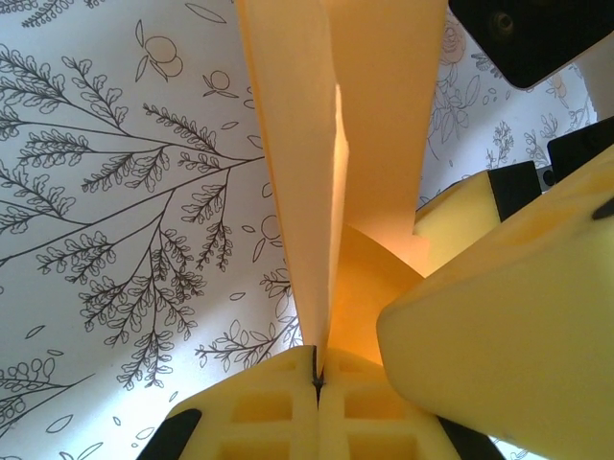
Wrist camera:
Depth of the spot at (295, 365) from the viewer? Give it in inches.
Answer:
It's roughly 3.1 in from the lens.
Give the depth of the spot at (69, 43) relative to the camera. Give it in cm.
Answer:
I'd estimate 10.8 cm.
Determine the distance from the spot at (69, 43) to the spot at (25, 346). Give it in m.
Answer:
0.087 m or so.
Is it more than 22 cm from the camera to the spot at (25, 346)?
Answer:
No.
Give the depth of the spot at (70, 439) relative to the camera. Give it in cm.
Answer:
The spot at (70, 439) sits about 10.6 cm away.
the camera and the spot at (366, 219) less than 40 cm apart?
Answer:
Yes.
